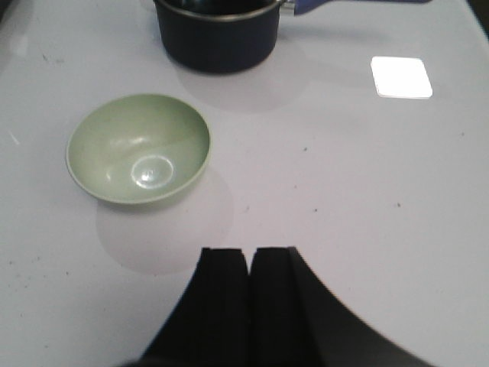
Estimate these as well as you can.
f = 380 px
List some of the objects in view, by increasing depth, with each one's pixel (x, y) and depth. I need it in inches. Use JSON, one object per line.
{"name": "green bowl", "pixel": [142, 148], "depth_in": 16.9}
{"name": "dark blue saucepan", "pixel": [206, 36], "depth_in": 17.5}
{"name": "white square", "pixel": [393, 76], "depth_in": 20.0}

